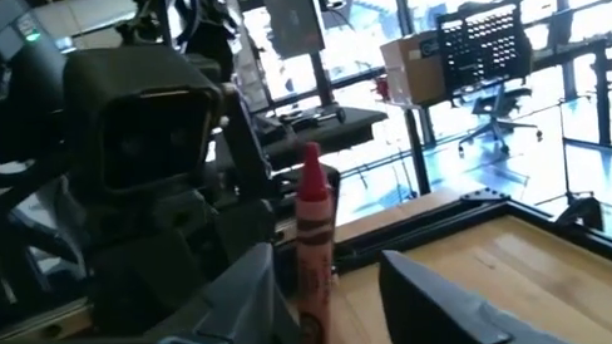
Before the grasp: does the black basket at (484, 44) fit within a 1000 mm grip aperture? Answer in JSON. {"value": true}
Which of these two is further from the camera: the black basket at (484, 44), the red crayon at (314, 201)? Answer in JSON. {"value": "black basket"}
